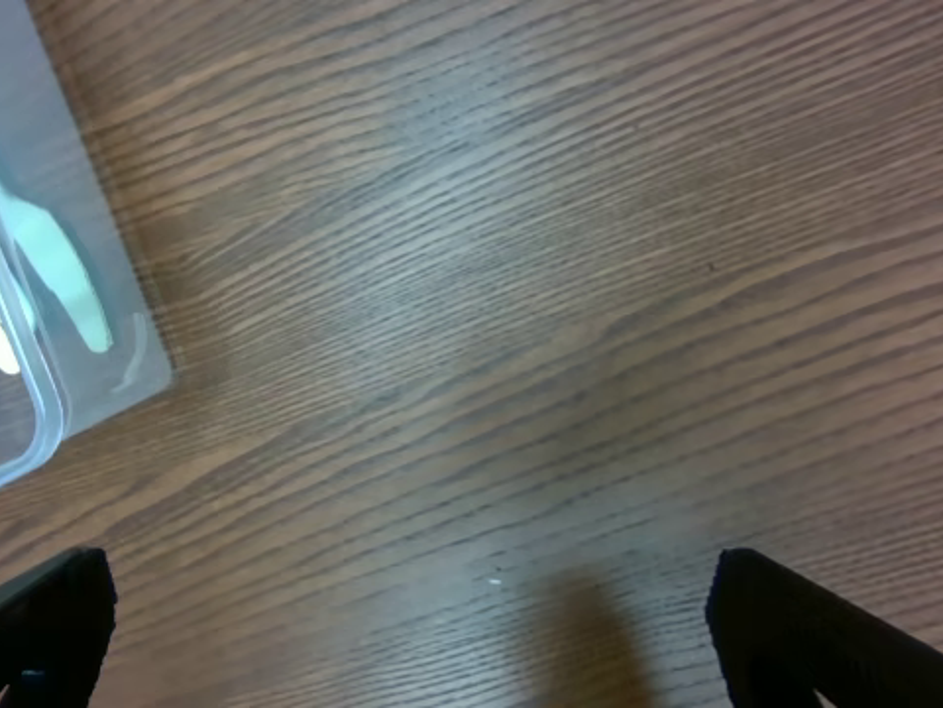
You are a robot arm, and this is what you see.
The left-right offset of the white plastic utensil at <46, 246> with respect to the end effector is seven inches left.
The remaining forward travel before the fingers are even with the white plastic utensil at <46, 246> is nine inches.
